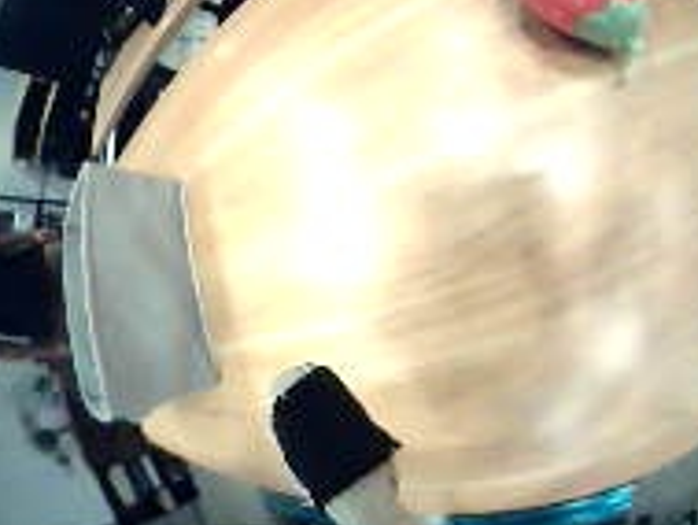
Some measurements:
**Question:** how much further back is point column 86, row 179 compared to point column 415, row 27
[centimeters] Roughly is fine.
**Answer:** It's 5 cm farther away.

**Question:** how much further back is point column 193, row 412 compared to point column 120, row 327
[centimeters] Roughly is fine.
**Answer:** It's 15 cm farther away.

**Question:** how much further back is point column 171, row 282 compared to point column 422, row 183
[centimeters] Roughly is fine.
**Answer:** It's 12 cm farther away.

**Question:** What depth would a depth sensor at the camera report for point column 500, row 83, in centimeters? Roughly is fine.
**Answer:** 18 cm from the camera.

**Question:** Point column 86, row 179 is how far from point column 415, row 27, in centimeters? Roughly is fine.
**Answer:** roughly 43 cm

